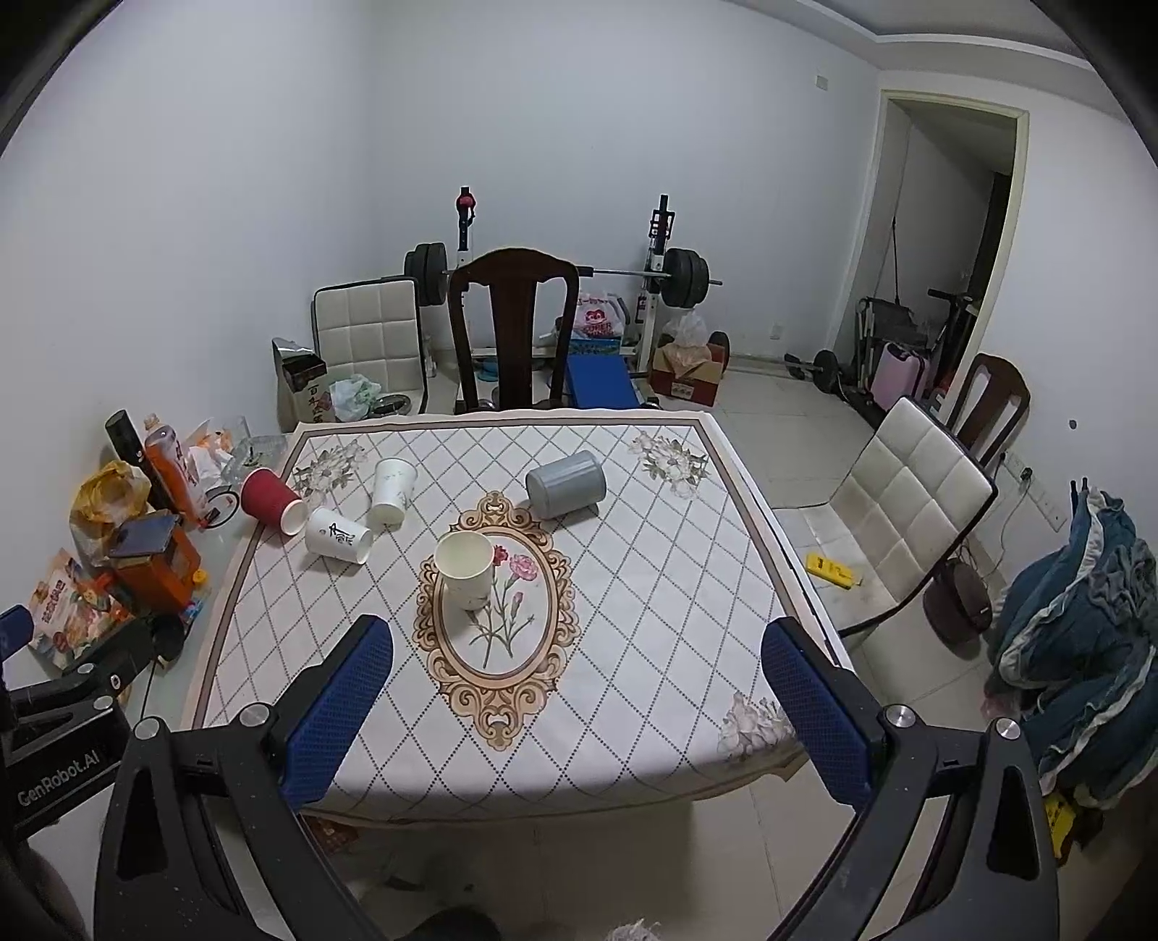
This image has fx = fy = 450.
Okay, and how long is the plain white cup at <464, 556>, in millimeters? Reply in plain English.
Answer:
Roughly 102 mm at its longest.
